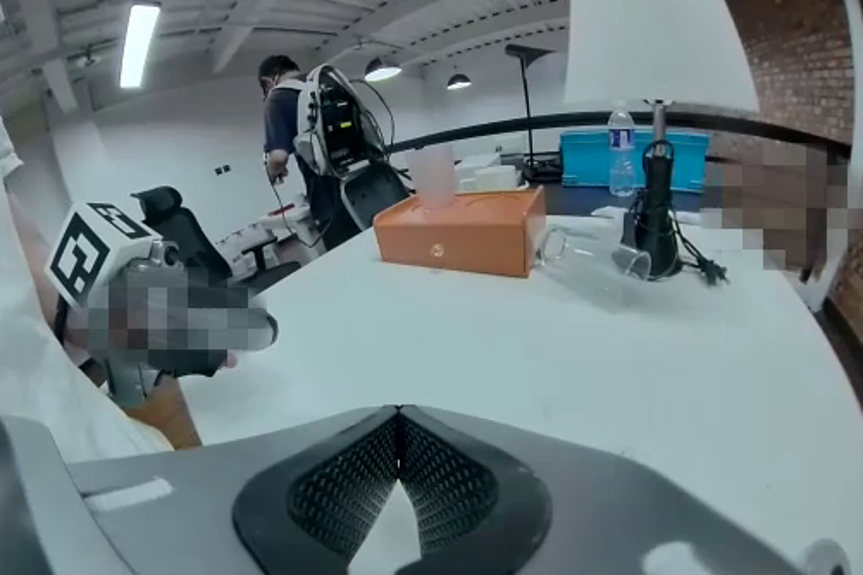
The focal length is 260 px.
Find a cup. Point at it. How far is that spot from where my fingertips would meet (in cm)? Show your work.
Where the fingertips would meet: at (379, 400), depth ≈ 10.7 cm
Cup: at (436, 178), depth ≈ 38.3 cm
Ahead = object depth - fingertip depth = 38.3 - 10.7 = 27.6 cm
Right of the fingertips ≈ 6.9 cm
Down from the fingertips ≈ -20.7 cm
Total distance = √(ahead² + right² + down²) = √(27.6² + 6.9² + (-20.7)²) = 35.2 cm
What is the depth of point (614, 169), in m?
0.498
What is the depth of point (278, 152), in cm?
93.6
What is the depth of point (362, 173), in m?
1.045
